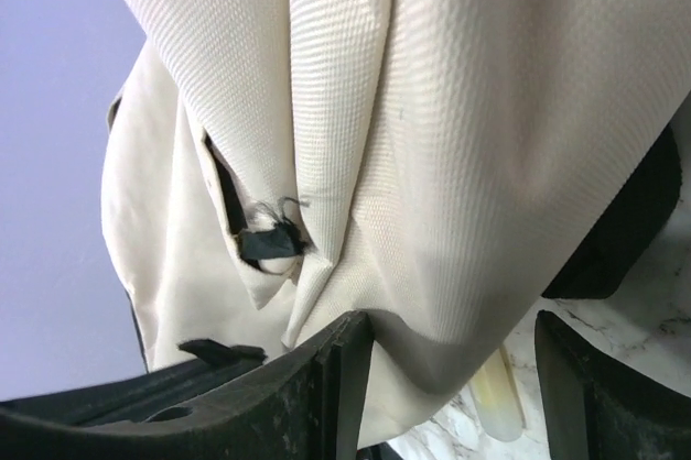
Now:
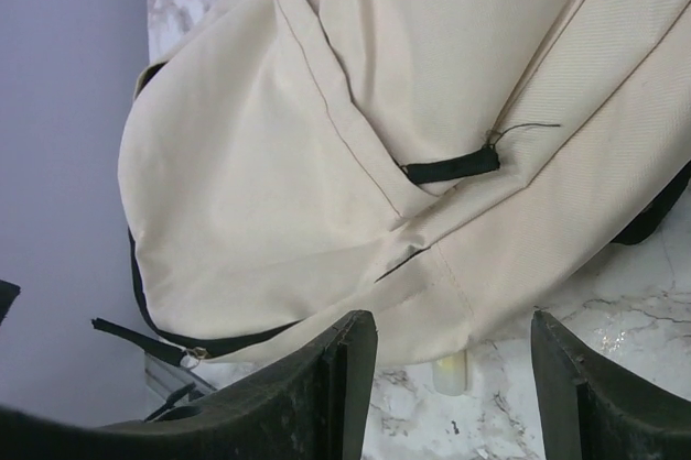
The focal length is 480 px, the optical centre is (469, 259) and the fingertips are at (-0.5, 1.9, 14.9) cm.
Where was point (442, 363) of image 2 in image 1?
[481, 399]
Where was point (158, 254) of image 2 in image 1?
[151, 308]
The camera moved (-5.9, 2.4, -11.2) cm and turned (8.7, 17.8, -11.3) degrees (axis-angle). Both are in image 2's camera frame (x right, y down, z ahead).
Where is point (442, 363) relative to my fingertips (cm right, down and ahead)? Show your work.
Match in image 1: (481, 399)
Lens distortion: small
With the camera's turn undone = (481, 399) rotated by (-8.7, -17.8, 11.3) degrees = (285, 476)
Shift in x = 285 - 442 = -157 px
Pixels from centre = 285 - 469 = -184 px
Depth = (focal length * move right - pixels from centre * move ahead) / shift = (480 * (-5.9) - (-184) * (-11.2)) / (-157) = (-2832 - 2060.8) / (-157) = -4892.8 / (-157) = 31.2 cm
Right of the camera = (x - centre x) * depth / focal length = (442 - 469) * 31.2 / 480 = -1.8 cm
Down from the camera = (y - centre y) * depth / focal length = (363 - 259) * 31.2 / 480 = 6.8 cm
From the fingertips = (right, down, depth) - fingertips = (-1.8, 6.8, 31.2) - (-0.5, 1.9, 14.9) = (-1.3, 4.9, 16.3) cm
Between the fingers? no
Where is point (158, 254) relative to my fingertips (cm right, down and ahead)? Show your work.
Match in image 1: (151, 308)
Lens distortion: small
With the camera's turn undone = (151, 308) rotated by (-8.7, -17.8, 11.3) degrees = (-156, 307)
Shift in x = -156 - 158 = -314 px
Pixels from centre = -156 - 469 = -625 px
Depth = (focal length * move right - pixels from centre * move ahead) / shift = (480 * (-5.9) - (-625) * (-11.2)) / (-314) = (-2832 - 7000) / (-314) = -9832 / (-314) = 31.3 cm
Right of the camera ≈ -20.5 cm
Down from the camera ≈ -0.3 cm
From the fingertips = (right, down, depth) - fingertips = (-20.5, -0.3, 31.3) - (-0.5, 1.9, 14.9) = (-20.0, -2.2, 16.4) cm
Between the fingers? no
